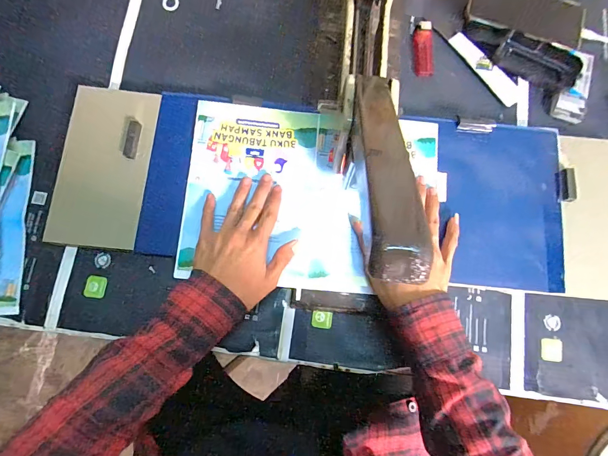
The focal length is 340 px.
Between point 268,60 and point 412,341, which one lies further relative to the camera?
point 268,60

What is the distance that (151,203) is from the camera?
1.364 feet

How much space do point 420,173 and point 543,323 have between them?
240 millimetres

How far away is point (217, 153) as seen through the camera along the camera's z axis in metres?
0.427

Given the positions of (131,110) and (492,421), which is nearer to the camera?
(492,421)

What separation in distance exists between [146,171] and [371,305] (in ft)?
1.046

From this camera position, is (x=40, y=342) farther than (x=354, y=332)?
Yes

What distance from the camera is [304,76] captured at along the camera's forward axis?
455 millimetres

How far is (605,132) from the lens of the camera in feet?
1.505

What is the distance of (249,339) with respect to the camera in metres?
0.411

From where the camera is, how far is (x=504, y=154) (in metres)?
0.436

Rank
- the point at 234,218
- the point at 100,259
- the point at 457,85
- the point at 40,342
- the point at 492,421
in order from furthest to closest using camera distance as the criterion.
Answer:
the point at 40,342, the point at 457,85, the point at 100,259, the point at 234,218, the point at 492,421

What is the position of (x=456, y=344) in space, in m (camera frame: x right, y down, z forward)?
(0.144, 0.111, 0.324)

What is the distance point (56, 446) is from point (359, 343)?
311 mm

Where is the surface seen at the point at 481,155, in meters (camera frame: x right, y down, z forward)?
(0.228, -0.093, 0.439)

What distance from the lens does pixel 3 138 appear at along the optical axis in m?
0.434

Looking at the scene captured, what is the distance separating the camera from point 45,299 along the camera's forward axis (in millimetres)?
418

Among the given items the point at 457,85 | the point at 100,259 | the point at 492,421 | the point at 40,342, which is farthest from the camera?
the point at 40,342

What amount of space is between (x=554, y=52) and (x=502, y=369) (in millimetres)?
431

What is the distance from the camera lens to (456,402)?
0.307m

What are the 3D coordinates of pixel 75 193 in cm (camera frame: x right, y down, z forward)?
(-27.3, -4.2, 40.9)

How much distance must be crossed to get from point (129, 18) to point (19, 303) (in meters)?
0.412

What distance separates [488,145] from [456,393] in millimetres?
302
